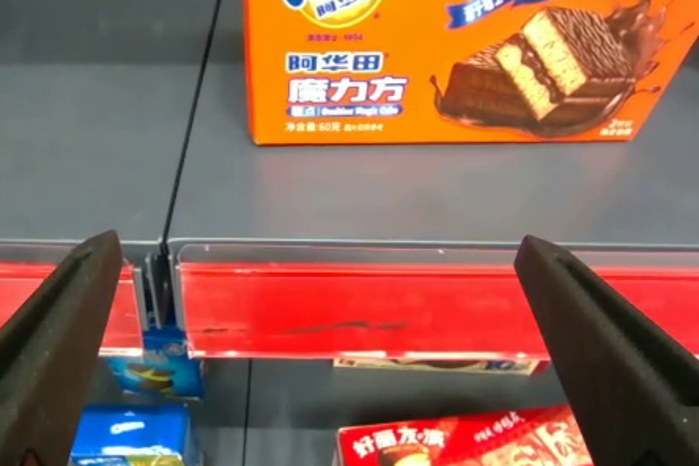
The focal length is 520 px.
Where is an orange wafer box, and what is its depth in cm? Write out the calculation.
Pixel: (391, 62)
Edge pixels: (247, 63), (680, 63)
Size in pixels = 680 - 247 = 433 px
Real size: about 17.6 cm
Depth = focal length * real size / size in pixels = 520 * 17.6 / 433 = 21.1 cm
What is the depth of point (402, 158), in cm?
23.1
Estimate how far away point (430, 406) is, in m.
0.549
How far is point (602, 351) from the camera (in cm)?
9.0
